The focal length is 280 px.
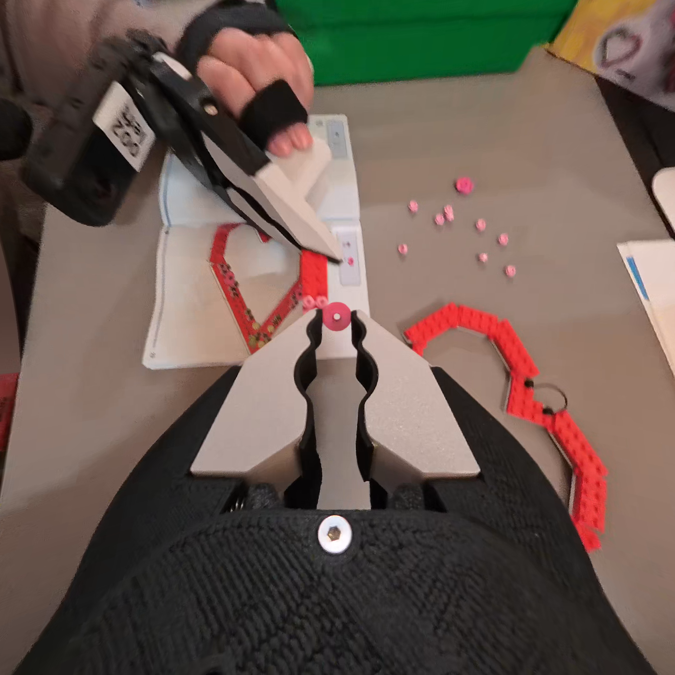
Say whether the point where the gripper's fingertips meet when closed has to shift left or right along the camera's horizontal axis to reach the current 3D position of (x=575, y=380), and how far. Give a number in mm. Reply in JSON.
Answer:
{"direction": "right", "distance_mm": 192}

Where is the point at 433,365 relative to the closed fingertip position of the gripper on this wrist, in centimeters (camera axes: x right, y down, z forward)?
(7.7, 3.6, 7.3)

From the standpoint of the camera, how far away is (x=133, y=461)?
0.195 m

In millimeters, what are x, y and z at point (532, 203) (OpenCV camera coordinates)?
(188, -129, 272)

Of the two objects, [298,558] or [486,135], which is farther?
[486,135]

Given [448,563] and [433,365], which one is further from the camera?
[433,365]

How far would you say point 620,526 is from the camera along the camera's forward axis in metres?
0.200

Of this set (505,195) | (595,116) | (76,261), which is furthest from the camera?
(595,116)

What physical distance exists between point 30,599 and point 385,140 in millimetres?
441

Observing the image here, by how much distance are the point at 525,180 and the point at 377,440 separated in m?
0.327

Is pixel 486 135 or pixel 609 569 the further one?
pixel 486 135

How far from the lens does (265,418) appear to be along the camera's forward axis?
0.077m

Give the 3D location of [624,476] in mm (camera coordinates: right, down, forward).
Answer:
(213, 103, 210)

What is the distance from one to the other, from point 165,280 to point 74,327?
0.074 meters

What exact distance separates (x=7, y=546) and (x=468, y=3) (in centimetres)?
53.8

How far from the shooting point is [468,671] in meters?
0.037

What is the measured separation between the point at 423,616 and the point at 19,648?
0.273 m

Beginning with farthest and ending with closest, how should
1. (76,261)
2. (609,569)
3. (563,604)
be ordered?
1. (76,261)
2. (609,569)
3. (563,604)

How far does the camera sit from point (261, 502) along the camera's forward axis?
5.8 cm

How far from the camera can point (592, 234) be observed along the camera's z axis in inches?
10.50

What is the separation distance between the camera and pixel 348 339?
22.6 cm

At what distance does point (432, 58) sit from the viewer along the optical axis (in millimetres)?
289

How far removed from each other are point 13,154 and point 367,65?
1.159ft

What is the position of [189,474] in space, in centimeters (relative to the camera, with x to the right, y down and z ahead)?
(-3.3, 3.1, 6.4)

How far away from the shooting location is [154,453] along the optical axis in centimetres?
6.8

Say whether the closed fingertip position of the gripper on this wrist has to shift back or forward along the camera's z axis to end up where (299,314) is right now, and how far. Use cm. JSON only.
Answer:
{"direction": "forward", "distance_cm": 7.5}

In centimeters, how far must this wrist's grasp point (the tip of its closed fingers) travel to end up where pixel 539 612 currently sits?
12.8
